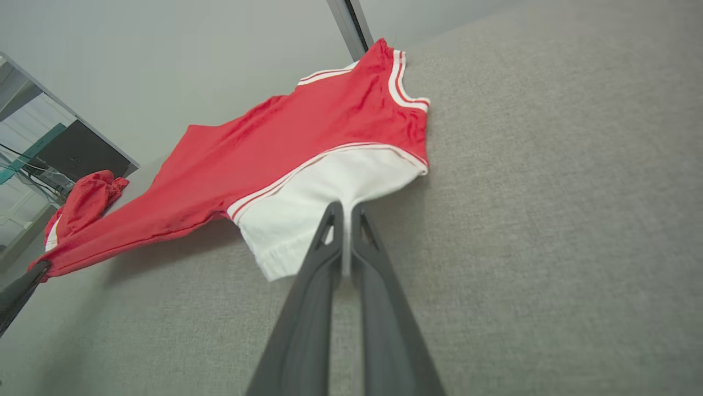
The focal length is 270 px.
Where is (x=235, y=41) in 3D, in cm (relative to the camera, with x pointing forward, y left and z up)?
(67.0, 28.8, 38.9)

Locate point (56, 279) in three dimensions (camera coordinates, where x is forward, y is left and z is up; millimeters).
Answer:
(391, 454, -131)

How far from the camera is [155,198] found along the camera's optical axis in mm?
318

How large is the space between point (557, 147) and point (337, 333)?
0.181 meters

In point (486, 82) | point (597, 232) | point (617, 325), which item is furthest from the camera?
point (486, 82)

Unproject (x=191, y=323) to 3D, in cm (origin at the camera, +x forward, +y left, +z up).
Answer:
(21.5, 12.9, -10.4)

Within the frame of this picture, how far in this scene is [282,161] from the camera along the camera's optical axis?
0.275m

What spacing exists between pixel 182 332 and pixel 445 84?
1.052 ft

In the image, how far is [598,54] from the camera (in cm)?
20.4

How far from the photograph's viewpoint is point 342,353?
6.02 inches

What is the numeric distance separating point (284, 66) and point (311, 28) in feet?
0.409

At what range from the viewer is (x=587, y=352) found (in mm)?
111

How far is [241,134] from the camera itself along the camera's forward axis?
366 mm

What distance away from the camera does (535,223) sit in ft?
0.491

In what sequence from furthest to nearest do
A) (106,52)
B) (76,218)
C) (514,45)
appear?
1. (106,52)
2. (76,218)
3. (514,45)

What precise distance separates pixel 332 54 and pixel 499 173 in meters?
0.619

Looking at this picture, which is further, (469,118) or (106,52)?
(106,52)

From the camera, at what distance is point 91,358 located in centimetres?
24.8

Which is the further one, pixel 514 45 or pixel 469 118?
pixel 514 45

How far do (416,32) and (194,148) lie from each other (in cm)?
54.1

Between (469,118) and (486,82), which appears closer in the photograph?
(469,118)

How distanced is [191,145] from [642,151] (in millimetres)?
510

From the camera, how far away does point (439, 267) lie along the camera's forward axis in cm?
15.7
